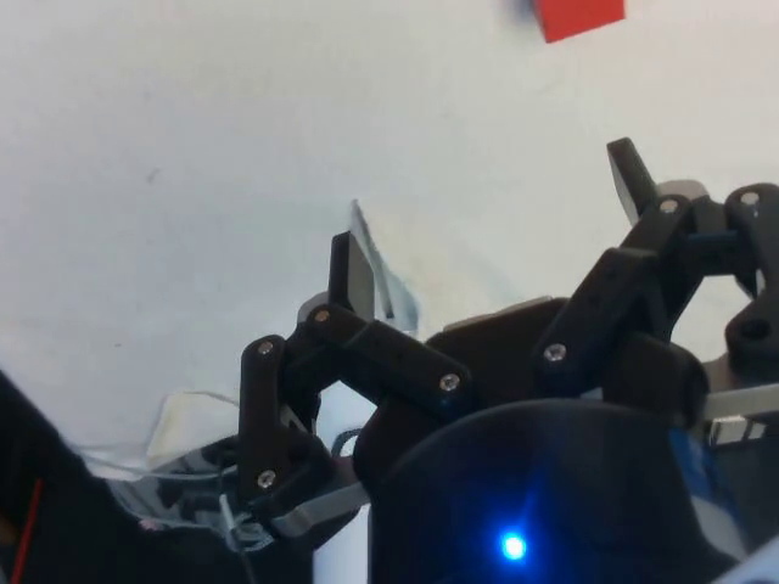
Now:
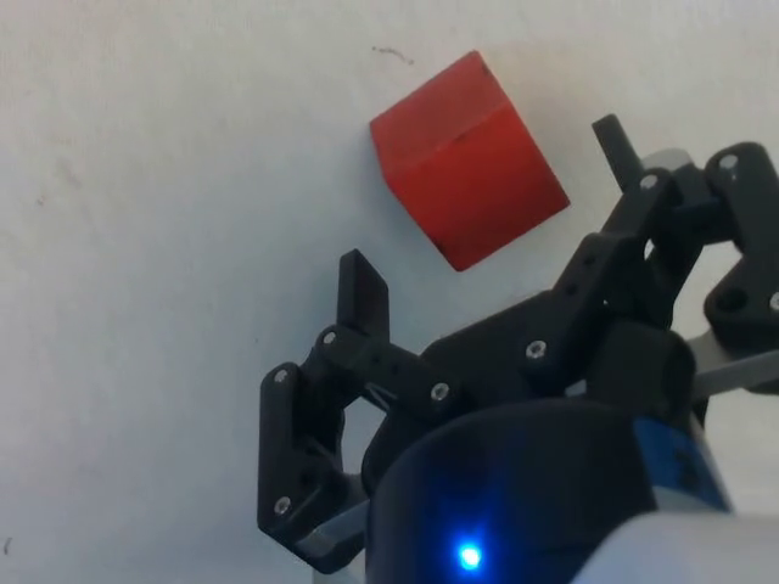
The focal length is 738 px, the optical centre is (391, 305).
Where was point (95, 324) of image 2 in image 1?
[290, 21]
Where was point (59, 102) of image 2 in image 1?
out of view
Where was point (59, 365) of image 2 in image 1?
[253, 44]
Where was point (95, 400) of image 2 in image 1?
[264, 79]
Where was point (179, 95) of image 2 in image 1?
out of view
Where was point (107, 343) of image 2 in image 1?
[291, 38]
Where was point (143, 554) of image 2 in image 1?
[241, 210]
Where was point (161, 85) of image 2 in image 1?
out of view
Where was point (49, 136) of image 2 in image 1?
out of view
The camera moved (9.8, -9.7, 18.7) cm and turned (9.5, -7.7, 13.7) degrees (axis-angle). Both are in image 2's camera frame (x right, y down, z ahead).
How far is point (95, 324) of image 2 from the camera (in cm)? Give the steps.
Same point in image 1: (290, 21)
Lens distortion: small
Corrected for the turn = (290, 21) rotated by (-9.5, 7.7, -13.7) degrees = (345, 174)
Parallax in x = 345 − 95 = 250 px
Pixels from centre = 345 − 391 = -46 px
Depth = (focal length × move right − pixels from centre × move ahead) / parallax = (738 × 9.8 − (-46) × 18.7) / 250 = (7232.4 − (-860.2)) / 250 = 8092.6 / 250 = 32.4 cm
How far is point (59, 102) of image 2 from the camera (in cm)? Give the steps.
Same point in image 1: out of view, so can't triangulate
Depth by eye ≈ 26.6 cm
